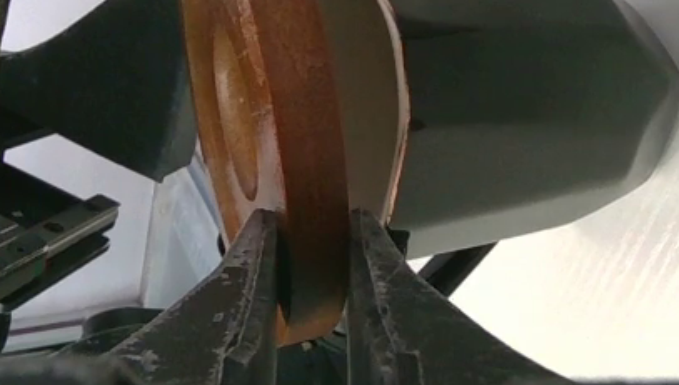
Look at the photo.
Q1. Checking: how far is the point at (317, 277) from my camera right now, in cm? No need to be exact. Just the number.
A1. 13

Q2. Checking: how far is the point at (279, 135) from my camera right now, in cm? No need to be exact. Just the number.
A2. 12

Q3. Checking: how far is the point at (284, 112) from my camera right now, in cm? No need to be exact. Just the number.
A3. 12

